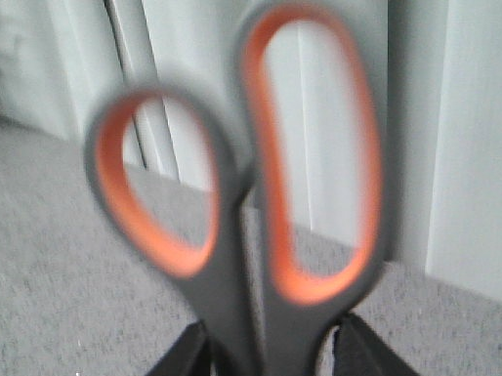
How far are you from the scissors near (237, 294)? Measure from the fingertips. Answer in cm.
2.1
